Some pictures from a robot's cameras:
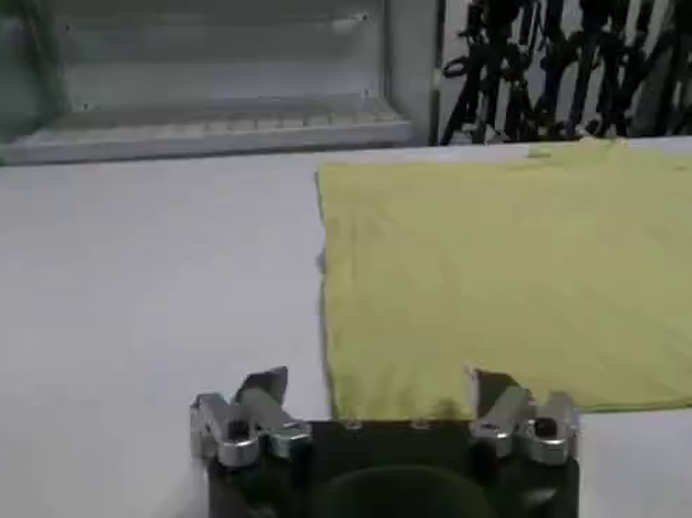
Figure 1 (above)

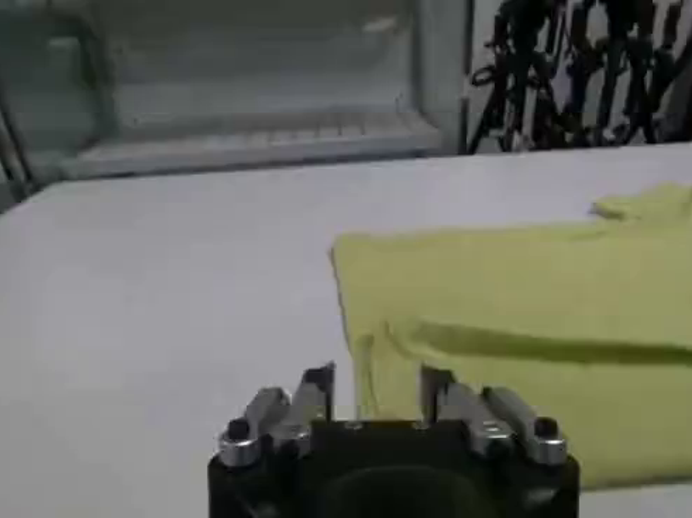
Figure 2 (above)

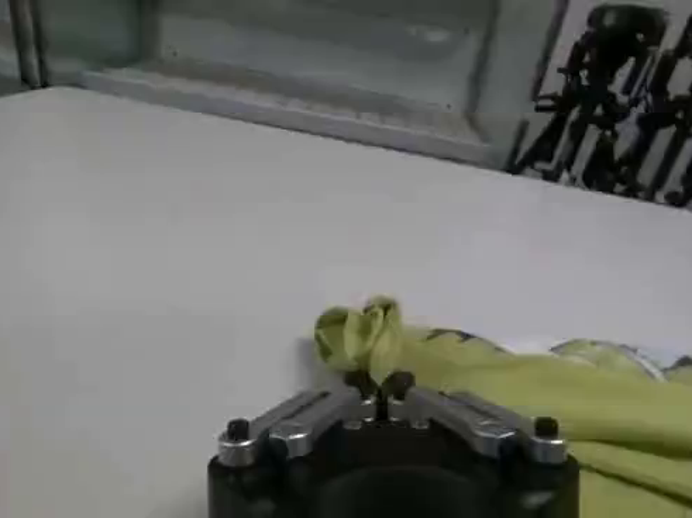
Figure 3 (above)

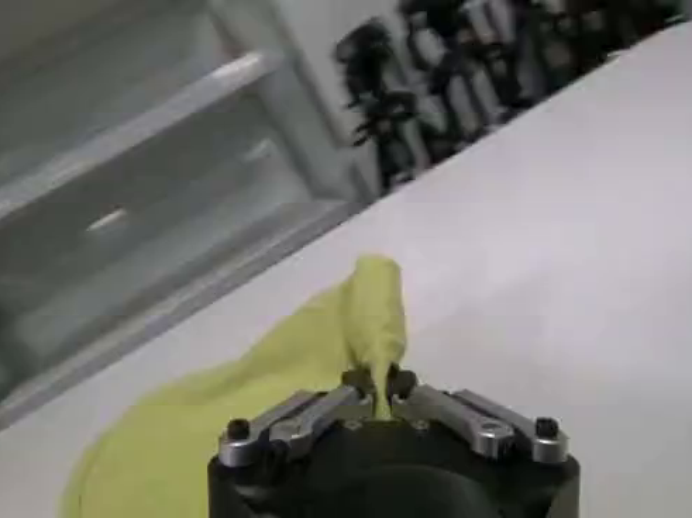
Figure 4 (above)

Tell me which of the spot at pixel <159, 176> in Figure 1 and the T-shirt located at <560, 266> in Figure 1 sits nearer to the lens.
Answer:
The T-shirt located at <560, 266> in Figure 1 is closest.
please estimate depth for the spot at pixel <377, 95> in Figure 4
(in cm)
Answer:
Its depth is about 121.1cm.
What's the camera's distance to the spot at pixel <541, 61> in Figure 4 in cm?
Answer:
Its depth is about 137.0cm.
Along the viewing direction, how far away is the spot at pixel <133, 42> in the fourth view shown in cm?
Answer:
Its depth is about 129.1cm.
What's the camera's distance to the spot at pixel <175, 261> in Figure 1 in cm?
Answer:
I'd estimate 39.2cm.
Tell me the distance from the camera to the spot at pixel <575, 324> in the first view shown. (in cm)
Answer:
Close to 29.6cm.
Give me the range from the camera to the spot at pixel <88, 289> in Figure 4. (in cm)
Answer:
Looks like 129.1cm.
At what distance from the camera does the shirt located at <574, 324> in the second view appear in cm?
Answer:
About 33.3cm from the camera.
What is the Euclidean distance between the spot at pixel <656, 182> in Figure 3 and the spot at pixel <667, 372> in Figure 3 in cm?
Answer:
I'd say 115.2cm.
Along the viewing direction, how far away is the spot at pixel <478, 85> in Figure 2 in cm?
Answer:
About 136.7cm from the camera.
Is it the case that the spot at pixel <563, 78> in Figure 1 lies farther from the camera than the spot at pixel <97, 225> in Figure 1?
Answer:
Yes.
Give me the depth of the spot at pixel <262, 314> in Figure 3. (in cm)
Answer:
28.2cm from the camera.
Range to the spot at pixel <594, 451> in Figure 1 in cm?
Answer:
About 21.9cm.
